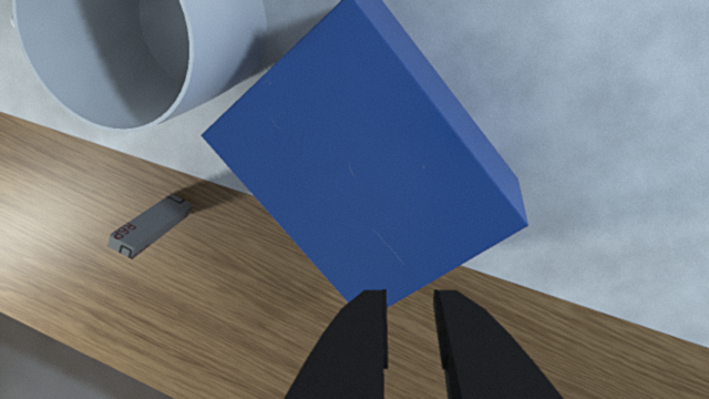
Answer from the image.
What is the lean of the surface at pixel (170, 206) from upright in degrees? 0
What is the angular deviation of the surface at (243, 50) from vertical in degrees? 3
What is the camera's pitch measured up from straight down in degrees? 26
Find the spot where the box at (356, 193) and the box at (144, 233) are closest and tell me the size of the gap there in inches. 3.6
